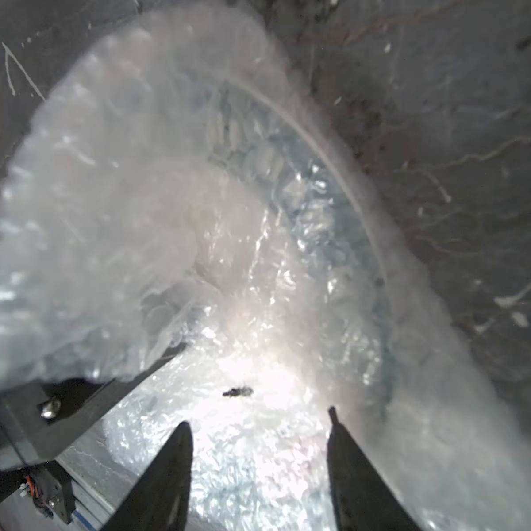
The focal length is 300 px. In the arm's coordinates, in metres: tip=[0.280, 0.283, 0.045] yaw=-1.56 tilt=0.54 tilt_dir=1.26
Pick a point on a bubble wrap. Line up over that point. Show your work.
Bubble wrap: at (316, 310)
Spot straight below the gripper: (306, 380)
Error right in the picture: about 0.003 m
Error up in the picture: about 0.029 m
Picture right, in the arm's axes = (cos(yaw), sin(yaw)) = (cos(-1.56), sin(-1.56)) = (0.011, -1.000)
Picture up, in the arm's axes = (-sin(yaw), cos(yaw)) = (1.000, 0.011)
Move = error right * picture right + error up * picture up = 0.003 * (0.011, -1.000) + 0.029 * (1.000, 0.011) = (0.029, -0.003) m
Target = tip + move = (0.280, 0.283) + (0.029, -0.003) = (0.309, 0.280) m
Length of the move = sqrt(0.029^2 + (-0.003)^2) = 0.029 m
Lined up already (within 0.02 m)? 0.029 >= 0.02, so no
